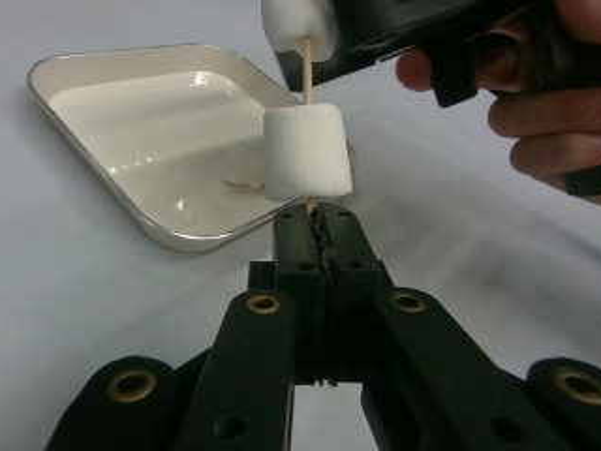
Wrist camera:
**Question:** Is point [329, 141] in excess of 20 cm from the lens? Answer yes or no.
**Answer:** no

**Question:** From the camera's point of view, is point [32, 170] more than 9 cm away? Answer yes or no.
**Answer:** yes

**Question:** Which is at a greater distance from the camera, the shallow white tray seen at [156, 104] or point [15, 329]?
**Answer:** the shallow white tray seen at [156, 104]

